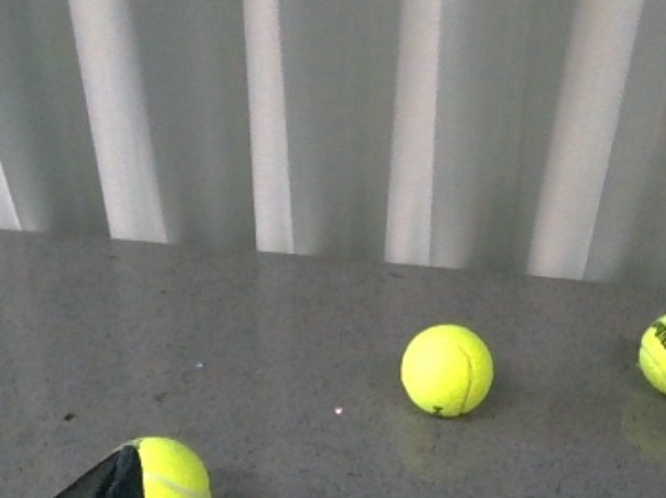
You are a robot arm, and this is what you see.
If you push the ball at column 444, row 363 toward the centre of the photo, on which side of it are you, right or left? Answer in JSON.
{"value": "right"}

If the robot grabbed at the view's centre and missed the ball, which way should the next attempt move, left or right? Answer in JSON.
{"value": "right"}

